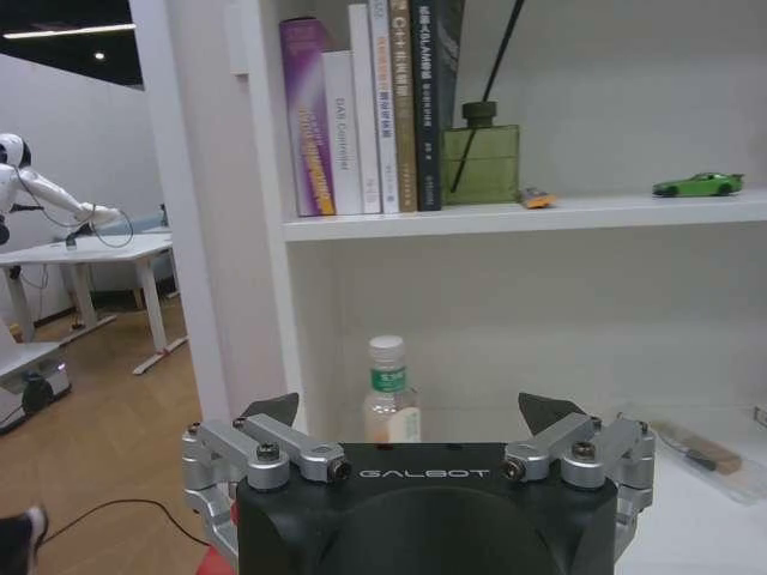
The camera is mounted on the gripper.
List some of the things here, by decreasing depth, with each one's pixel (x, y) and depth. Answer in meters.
white table: [140, 250], 2.894 m
clear plastic package: [706, 455], 0.601 m
green glass diffuser bottle: [481, 159], 0.555 m
clear plastic bottle: [392, 415], 0.535 m
orange toy car: [533, 198], 0.513 m
white table: [690, 527], 0.512 m
green toy car: [704, 183], 0.500 m
white book: [385, 119], 0.495 m
white book: [338, 79], 0.492 m
purple book: [303, 41], 0.486 m
white book: [364, 53], 0.479 m
black book: [436, 24], 0.469 m
brown book: [400, 23], 0.468 m

